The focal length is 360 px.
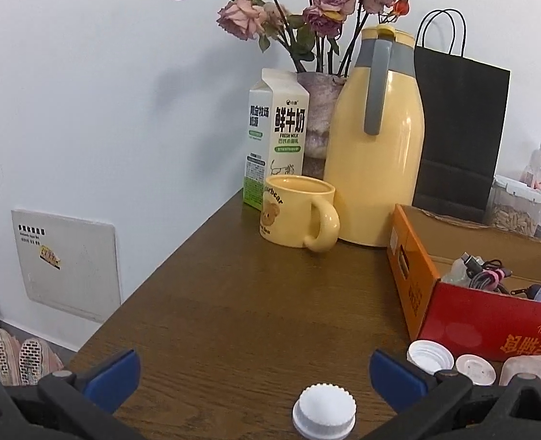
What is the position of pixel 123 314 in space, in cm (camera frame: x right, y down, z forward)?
(-13.1, 8.2, 29.2)

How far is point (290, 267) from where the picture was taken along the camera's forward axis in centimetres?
41.3

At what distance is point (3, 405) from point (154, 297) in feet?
0.880

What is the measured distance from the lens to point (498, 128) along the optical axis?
53.0cm

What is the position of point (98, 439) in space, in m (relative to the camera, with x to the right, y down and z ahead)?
(-0.035, 0.044, 0.058)

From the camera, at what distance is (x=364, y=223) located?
1.601 ft

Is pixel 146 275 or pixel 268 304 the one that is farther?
pixel 146 275

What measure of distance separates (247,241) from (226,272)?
96 mm

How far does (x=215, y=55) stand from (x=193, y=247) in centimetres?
47.2

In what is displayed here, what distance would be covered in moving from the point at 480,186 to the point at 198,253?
1.633 feet

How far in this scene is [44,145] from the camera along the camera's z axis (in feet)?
2.800

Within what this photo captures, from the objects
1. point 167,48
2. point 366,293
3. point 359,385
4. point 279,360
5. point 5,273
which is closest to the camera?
point 359,385

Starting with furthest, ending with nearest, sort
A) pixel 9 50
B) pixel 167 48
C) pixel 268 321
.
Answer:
pixel 9 50 > pixel 167 48 > pixel 268 321

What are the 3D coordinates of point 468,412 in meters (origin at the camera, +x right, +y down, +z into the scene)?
(0.052, 0.048, 0.073)

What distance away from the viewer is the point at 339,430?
18.9 centimetres

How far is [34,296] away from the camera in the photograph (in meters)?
1.036

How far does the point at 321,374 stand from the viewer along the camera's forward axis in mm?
250

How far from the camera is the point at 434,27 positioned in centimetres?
60.3

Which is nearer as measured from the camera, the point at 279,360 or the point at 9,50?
the point at 279,360

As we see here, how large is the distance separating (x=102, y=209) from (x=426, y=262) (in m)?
0.824

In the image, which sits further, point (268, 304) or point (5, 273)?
point (5, 273)

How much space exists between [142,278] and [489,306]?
2.807 feet

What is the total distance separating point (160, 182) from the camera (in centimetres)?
82.3
